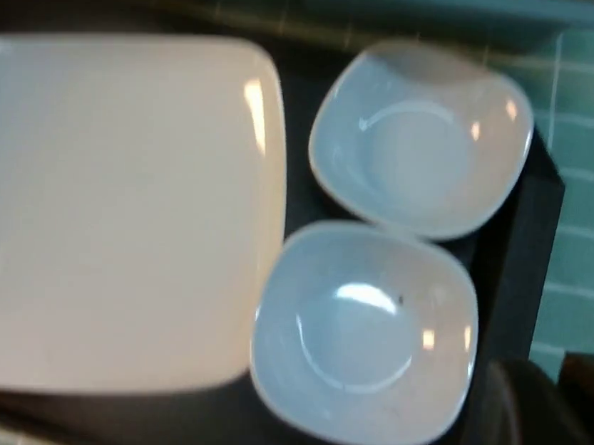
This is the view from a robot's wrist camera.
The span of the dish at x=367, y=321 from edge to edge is 124 mm.
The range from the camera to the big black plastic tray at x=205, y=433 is 382 mm.
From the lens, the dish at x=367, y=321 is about 394 mm away.
